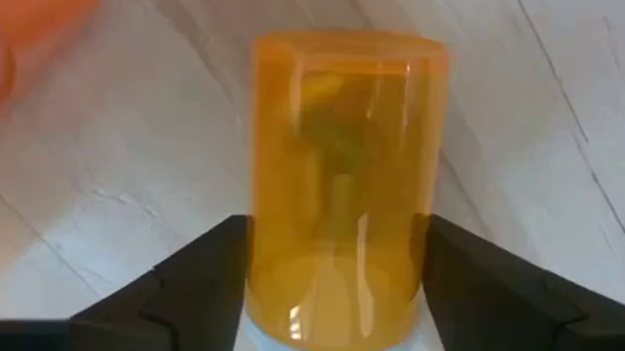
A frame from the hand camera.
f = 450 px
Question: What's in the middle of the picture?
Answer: It's a see-through orange container that looks like a pill bottle.

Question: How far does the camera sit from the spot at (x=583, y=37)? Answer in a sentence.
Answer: The camera is separated from the spot at (x=583, y=37) by 0.101 m.

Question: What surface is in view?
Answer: A pale surface with dark lines

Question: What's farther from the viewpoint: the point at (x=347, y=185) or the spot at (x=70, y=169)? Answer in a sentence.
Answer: Out of the point at (x=347, y=185) and the spot at (x=70, y=169), the one further from the camera is the spot at (x=70, y=169).

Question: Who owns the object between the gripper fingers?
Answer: I can't tell who owns it from the photo.

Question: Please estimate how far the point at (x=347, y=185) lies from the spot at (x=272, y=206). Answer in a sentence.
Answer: Measured point to point, the point at (x=347, y=185) and the spot at (x=272, y=206) are 0.017 m apart.

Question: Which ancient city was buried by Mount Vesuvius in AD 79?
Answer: Pompeii was buried when Mount Vesuvius erupted in AD 79.

